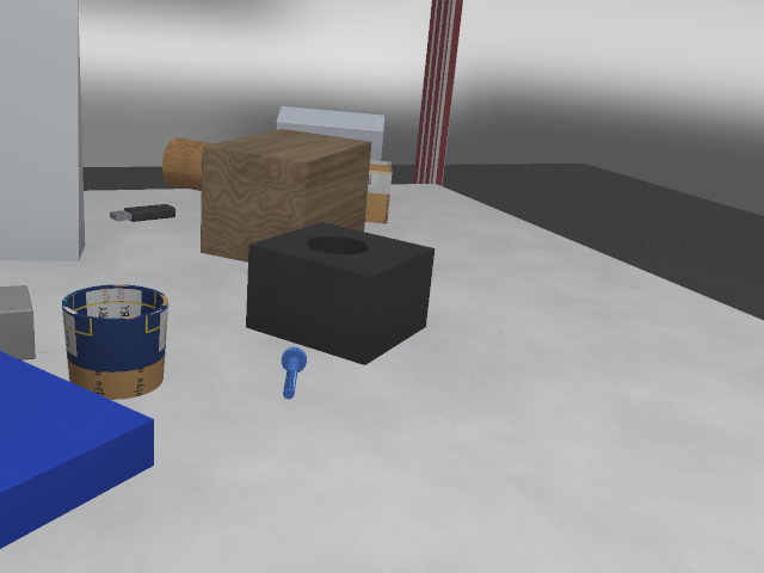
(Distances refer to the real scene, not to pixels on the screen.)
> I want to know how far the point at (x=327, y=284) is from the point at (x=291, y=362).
45 mm
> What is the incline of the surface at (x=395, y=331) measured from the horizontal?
90 deg
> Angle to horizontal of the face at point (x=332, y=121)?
16 deg
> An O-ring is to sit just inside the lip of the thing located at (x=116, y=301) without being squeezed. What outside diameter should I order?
40 mm
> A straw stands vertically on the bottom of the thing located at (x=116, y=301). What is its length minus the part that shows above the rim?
35 mm
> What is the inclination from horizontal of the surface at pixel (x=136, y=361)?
87 deg
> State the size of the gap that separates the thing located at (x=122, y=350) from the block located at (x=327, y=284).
64 mm
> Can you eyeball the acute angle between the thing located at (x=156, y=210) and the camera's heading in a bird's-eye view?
46 deg
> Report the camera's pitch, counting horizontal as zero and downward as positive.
19 deg
